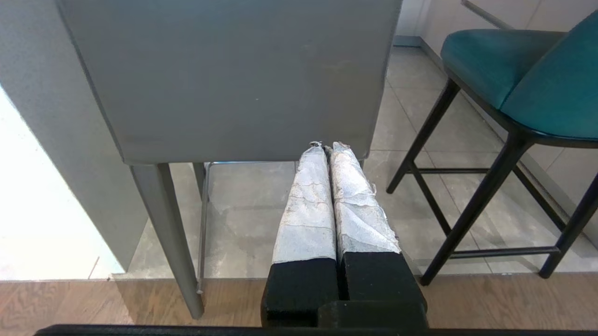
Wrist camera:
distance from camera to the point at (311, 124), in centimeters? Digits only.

43

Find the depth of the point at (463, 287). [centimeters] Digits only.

91

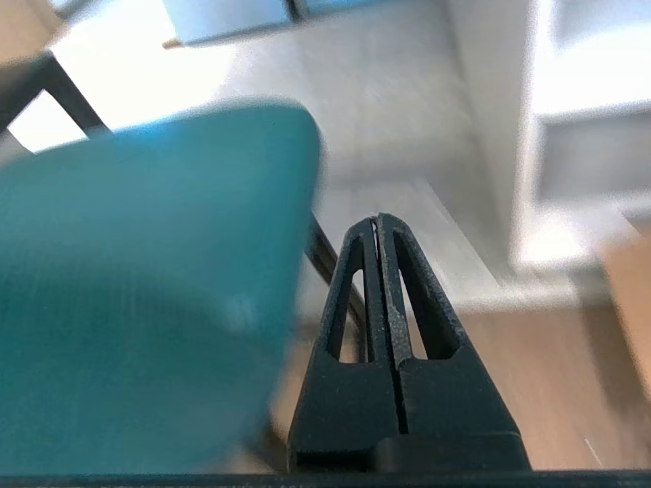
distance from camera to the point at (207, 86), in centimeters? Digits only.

205

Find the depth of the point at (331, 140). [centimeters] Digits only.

150

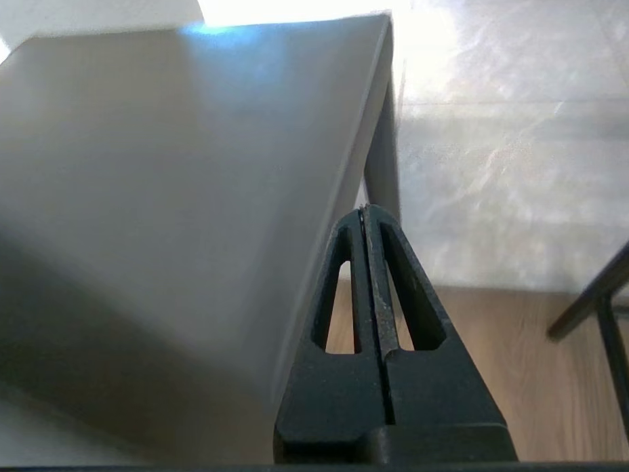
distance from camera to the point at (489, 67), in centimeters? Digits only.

131

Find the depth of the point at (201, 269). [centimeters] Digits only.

22

